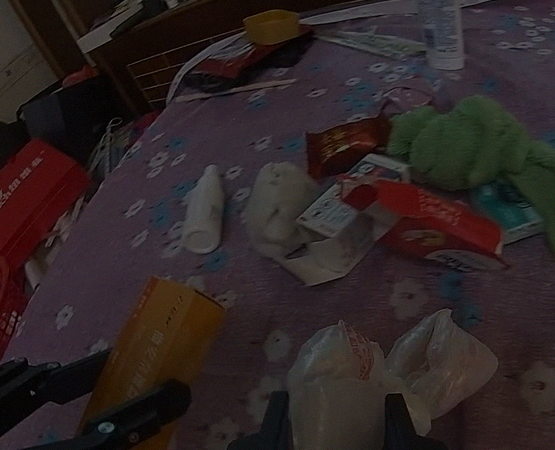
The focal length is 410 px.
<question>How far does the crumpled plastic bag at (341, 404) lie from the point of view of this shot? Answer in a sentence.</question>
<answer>Seen from the camera, the crumpled plastic bag at (341, 404) lies at a depth of 12 centimeters.</answer>
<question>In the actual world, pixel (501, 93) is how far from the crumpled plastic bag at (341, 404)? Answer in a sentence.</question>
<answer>The 3D distance between pixel (501, 93) and the crumpled plastic bag at (341, 404) comes to 35 centimeters.</answer>
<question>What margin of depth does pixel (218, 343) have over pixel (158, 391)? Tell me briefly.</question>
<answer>The range offset of pixel (218, 343) beyond pixel (158, 391) is 9 centimeters.</answer>
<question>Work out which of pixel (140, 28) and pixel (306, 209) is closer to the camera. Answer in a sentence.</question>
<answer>The nearer to the camera, of pixel (140, 28) and pixel (306, 209), is pixel (306, 209).</answer>
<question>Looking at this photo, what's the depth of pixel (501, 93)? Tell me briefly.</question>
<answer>The depth of pixel (501, 93) is 34 centimeters.</answer>
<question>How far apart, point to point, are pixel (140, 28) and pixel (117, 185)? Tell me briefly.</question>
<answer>The distance separating pixel (140, 28) and pixel (117, 185) is roughly 82 centimeters.</answer>
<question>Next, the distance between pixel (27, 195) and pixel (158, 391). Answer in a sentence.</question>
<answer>In the real scene, pixel (27, 195) and pixel (158, 391) are separated by 101 centimeters, point to point.</answer>
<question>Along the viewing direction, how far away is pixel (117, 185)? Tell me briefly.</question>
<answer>The z-distance from the camera to pixel (117, 185) is 48 centimeters.</answer>
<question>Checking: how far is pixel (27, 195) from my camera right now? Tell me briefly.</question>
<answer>Measured from the camera, pixel (27, 195) is 95 centimeters away.</answer>
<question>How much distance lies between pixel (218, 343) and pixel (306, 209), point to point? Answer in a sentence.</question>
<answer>Measured in 3D, the distance from pixel (218, 343) to pixel (306, 209) is 10 centimeters.</answer>
